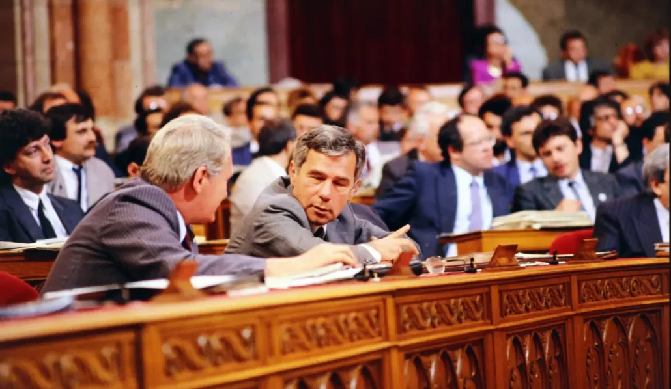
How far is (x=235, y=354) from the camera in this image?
141 inches

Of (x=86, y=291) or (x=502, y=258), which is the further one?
(x=502, y=258)

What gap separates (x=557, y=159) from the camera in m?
11.0

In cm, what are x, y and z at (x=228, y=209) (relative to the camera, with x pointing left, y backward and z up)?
(77, -1177, -11)

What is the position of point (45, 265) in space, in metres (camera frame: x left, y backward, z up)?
(1.26, -7.07, -0.31)

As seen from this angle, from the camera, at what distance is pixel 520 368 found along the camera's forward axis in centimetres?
519

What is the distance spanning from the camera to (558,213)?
972 centimetres

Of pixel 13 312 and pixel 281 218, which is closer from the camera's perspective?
pixel 13 312

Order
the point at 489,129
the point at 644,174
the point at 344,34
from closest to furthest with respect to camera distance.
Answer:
the point at 644,174, the point at 489,129, the point at 344,34

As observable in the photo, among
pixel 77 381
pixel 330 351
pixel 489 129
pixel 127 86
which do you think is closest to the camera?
pixel 77 381

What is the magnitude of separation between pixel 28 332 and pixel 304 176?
2.97 metres

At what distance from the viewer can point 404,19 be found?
77.7 feet

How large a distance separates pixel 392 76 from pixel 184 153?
18.9 metres

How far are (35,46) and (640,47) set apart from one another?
31.2 ft

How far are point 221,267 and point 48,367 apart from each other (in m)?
1.68

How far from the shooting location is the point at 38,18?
54.9 feet

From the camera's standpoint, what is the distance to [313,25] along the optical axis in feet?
75.9

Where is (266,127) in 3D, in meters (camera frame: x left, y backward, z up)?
(0.45, -10.64, 0.44)

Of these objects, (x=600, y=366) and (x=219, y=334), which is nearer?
(x=219, y=334)

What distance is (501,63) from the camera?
17.7 meters

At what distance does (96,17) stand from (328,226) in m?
10.9

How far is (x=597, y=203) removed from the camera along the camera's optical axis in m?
10.9

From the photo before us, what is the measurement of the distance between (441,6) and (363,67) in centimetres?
144
